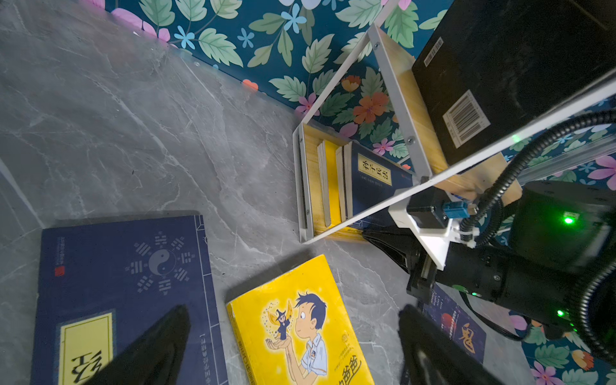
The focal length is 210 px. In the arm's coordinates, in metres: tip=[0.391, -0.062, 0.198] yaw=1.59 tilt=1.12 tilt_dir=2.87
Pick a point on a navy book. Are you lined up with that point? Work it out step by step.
Navy book: at (118, 271)
Spot straight below the gripper: (205, 333)
Gap right in the picture ≈ -0.088 m
Gap up in the picture ≈ 0.045 m
Picture right, in the arm's axes = (cos(yaw), sin(yaw)) = (cos(1.59), sin(1.59)) = (-0.019, 1.000)
Picture up, in the arm's axes = (-sin(yaw), cos(yaw)) = (-1.000, -0.019)
Move = gap right × picture right + gap up × picture up = -0.088 × (-0.019, 1.000) + 0.045 × (-1.000, -0.019) = (-0.043, -0.089) m
Goal = tip + move = (0.391, -0.062) + (-0.043, -0.089) = (0.348, -0.151) m
Length of the move = √((-0.043)² + (-0.089)²) = 0.099 m
Lined up (within 0.02 m)? 0.099 ≥ 0.02, so no
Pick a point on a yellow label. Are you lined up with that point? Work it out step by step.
Yellow label: at (86, 337)
Spot straight below the gripper: (205, 333)
Gap right in the picture ≈ -0.092 m
Gap up in the picture ≈ -0.003 m
Picture right, in the arm's axes = (cos(yaw), sin(yaw)) = (cos(1.59), sin(1.59)) = (-0.019, 1.000)
Picture up, in the arm's axes = (-sin(yaw), cos(yaw)) = (-1.000, -0.019)
Move = gap right × picture right + gap up × picture up = -0.092 × (-0.019, 1.000) + (-0.003) × (-1.000, -0.019) = (0.005, -0.092) m
Goal = tip + move = (0.391, -0.062) + (0.005, -0.092) = (0.396, -0.154) m
Length of the move = √(0.005² + (-0.092)²) = 0.092 m
Lined up (within 0.02 m)? 0.092 ≥ 0.02, so no
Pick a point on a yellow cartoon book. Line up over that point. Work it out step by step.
Yellow cartoon book: at (298, 344)
Spot straight below the gripper: (205, 333)
Gap right in the picture ≈ 0.110 m
Gap up in the picture ≈ -0.009 m
Picture right, in the arm's axes = (cos(yaw), sin(yaw)) = (cos(1.59), sin(1.59)) = (-0.019, 1.000)
Picture up, in the arm's axes = (-sin(yaw), cos(yaw)) = (-1.000, -0.019)
Move = gap right × picture right + gap up × picture up = 0.110 × (-0.019, 1.000) + (-0.009) × (-1.000, -0.019) = (0.007, 0.110) m
Goal = tip + move = (0.391, -0.062) + (0.007, 0.110) = (0.398, 0.048) m
Length of the move = √(0.007² + 0.110²) = 0.110 m
Lined up before the move (within 0.02 m)? 0.110 ≥ 0.02, so no
